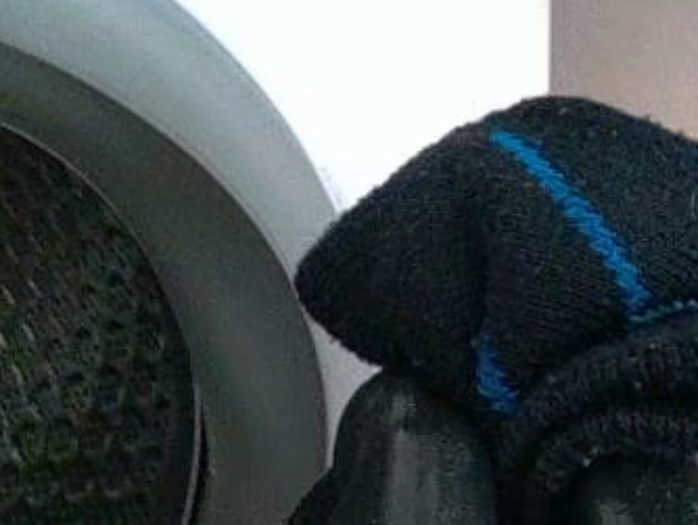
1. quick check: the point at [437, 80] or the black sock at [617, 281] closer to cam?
black sock at [617, 281]
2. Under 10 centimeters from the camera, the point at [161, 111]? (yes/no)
No.
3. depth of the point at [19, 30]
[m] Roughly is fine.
0.17
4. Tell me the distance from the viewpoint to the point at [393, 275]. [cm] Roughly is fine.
9
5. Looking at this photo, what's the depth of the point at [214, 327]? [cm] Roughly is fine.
26
